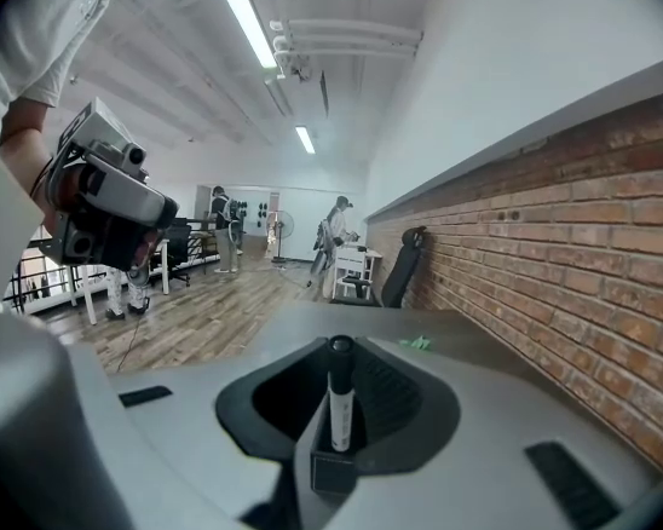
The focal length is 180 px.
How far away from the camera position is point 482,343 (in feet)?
1.601

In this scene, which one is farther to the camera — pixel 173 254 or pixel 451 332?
pixel 173 254

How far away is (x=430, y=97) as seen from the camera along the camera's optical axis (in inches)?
31.94

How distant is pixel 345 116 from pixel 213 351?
148.75 inches

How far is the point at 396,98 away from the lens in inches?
65.27

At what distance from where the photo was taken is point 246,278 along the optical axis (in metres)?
3.346

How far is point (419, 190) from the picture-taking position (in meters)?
1.184

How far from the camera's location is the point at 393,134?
5.841 feet

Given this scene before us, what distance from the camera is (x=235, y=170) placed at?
162.81 inches

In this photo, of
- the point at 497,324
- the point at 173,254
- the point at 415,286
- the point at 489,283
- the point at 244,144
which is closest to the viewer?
the point at 497,324

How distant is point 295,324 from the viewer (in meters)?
0.578

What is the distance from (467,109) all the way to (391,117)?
1.930 meters

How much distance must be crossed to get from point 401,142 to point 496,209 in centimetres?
136.8

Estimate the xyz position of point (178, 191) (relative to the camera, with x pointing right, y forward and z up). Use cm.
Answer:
(-443.9, 416.2, 202.8)

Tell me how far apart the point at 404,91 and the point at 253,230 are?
4.597 metres

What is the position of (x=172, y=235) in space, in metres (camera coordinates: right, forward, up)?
(-2.685, 2.513, 0.457)

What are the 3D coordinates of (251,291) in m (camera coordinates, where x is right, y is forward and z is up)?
(-1.301, 2.832, -0.429)

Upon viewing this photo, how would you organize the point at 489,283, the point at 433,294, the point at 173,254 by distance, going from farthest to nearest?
the point at 173,254 → the point at 433,294 → the point at 489,283

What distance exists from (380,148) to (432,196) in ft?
7.010

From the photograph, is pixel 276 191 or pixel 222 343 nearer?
pixel 222 343

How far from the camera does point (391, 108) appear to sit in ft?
6.250

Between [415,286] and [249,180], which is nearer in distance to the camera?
[415,286]

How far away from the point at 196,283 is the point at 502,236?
142.79 inches
